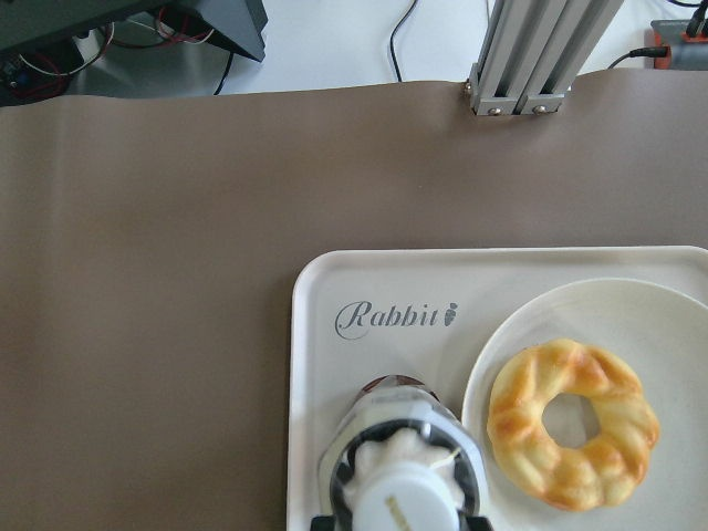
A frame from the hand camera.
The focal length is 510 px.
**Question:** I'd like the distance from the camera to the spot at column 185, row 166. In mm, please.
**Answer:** 403 mm

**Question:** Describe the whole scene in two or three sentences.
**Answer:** A brown covering fills most of the view, and a pale tray printed with the word Rabbit sits at the lower right. On the tray is a white plate holding a golden, ring-shaped pastry, and a pale, rounded device reaches in from the bottom edge. Along the top are a metal post, some cables and dark equipment on a white surface.

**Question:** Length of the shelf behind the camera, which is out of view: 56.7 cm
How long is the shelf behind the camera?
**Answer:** 56.7 cm

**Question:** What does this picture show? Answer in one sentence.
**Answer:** It shows a ring-shaped pastry on a white plate, set on a pale tray on a brown surface, with part of a gripper at the bottom edge.

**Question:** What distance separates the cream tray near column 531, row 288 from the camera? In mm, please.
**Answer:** 362 mm

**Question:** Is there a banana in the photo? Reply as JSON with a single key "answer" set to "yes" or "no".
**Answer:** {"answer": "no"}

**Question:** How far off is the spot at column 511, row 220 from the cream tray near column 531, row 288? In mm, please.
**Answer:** 52 mm

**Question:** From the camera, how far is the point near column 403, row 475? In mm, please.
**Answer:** 186 mm

